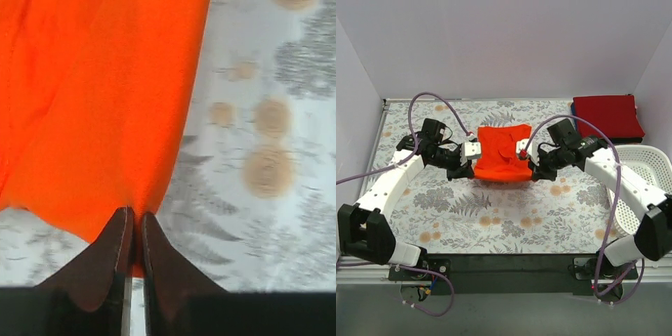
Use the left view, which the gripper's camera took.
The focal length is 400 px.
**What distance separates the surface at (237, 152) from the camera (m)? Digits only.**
0.311

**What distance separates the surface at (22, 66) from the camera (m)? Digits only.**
0.272

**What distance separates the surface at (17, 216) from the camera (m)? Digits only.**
0.299

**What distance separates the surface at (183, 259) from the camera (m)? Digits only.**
0.097

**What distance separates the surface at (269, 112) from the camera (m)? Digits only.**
0.314

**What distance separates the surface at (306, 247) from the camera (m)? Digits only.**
0.313

